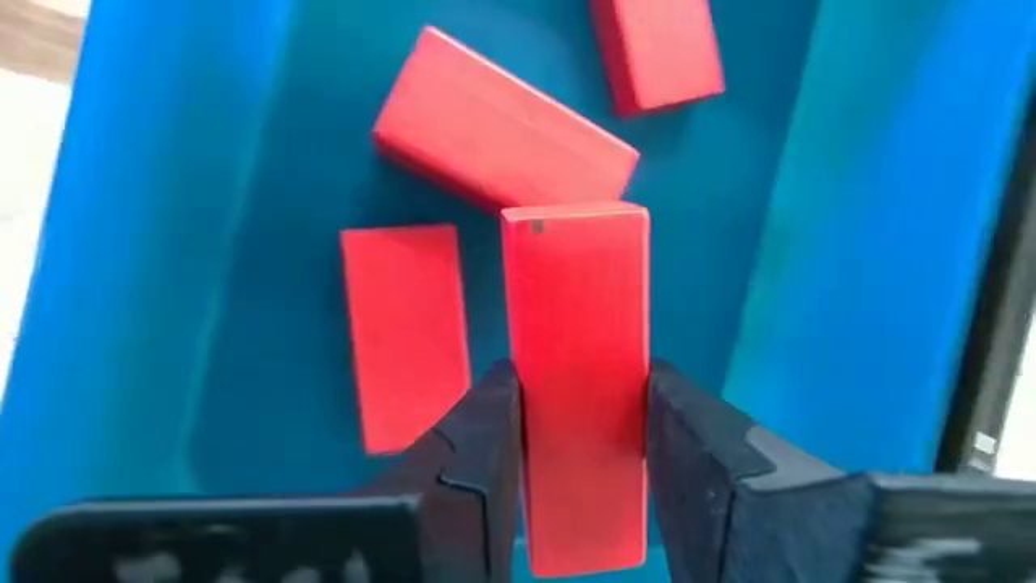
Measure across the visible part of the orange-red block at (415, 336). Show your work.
Physical size ≈ 3.0 cm
Edges: (353, 343), (465, 331)
Size in pixels = √((465 − 353)² + (343 − 331)²) = 113 px
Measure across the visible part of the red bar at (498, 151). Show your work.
Physical size ≈ 3.1 cm
Edges: (470, 198), (535, 91)
Size in pixels = √((535 − 470)² + (198 − 91)²) = 125 px
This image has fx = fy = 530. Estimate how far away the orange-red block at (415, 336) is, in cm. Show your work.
Depth = focal length × physical size / size in pixels = 530 × 3.0 / 113 = 14.1 cm
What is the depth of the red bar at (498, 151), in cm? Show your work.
Depth = focal length × physical size / size in pixels = 530 × 3.1 / 125 = 13.1 cm
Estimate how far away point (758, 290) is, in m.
0.194
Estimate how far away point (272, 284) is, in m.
0.147
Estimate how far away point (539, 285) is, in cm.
9.1
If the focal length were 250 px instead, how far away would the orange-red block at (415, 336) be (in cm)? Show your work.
Depth = focal length × physical size / size in pixels = 250 × 3.0 / 113 = 6.6 cm
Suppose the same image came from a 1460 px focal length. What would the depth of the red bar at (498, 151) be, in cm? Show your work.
Depth = focal length × physical size / size in pixels = 1460 × 3.1 / 125 = 36.2 cm
